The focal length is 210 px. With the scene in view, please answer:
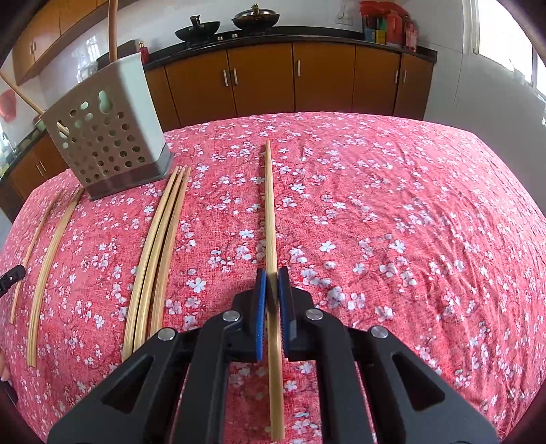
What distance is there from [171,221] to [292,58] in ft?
4.21

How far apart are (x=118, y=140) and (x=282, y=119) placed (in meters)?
0.23

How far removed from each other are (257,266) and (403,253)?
0.352ft

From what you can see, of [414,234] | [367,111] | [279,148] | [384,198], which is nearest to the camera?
[414,234]

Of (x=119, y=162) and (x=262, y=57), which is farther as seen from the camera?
(x=262, y=57)

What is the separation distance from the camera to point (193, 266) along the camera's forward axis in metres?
0.14

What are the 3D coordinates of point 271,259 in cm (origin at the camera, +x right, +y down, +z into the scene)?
(-0.1, 2.4, 13.4)

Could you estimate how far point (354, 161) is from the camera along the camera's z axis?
0.21 m

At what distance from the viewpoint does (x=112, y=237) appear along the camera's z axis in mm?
161

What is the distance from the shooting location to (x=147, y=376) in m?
0.04

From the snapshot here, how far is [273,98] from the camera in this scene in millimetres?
1170

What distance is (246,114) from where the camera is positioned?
1.24m

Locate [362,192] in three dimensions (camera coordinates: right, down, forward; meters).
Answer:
(0.082, -0.027, 0.180)

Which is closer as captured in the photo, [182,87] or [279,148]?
[279,148]

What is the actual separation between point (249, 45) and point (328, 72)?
1.686 ft

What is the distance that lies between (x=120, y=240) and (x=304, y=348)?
0.18 metres

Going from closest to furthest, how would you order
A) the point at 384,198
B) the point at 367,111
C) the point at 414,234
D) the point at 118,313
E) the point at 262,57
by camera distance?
the point at 118,313 < the point at 414,234 < the point at 384,198 < the point at 262,57 < the point at 367,111

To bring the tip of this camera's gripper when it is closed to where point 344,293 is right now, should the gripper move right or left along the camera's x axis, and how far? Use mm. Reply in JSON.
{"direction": "right", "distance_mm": 43}

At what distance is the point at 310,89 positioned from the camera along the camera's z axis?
1.15 m

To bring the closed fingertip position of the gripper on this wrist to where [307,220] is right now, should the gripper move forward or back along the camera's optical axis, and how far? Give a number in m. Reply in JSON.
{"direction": "forward", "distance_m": 0.032}

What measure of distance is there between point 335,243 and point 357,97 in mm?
1481

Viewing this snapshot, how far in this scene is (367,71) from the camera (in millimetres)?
1045

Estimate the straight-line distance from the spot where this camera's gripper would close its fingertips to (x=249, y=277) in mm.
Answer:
16

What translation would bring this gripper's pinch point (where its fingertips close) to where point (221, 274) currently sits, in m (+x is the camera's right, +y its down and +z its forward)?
(-0.035, -0.001, 0.006)

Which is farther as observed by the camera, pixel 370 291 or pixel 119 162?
pixel 119 162

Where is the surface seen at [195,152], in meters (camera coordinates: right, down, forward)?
(-0.098, -0.088, 0.244)

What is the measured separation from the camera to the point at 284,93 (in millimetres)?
1154
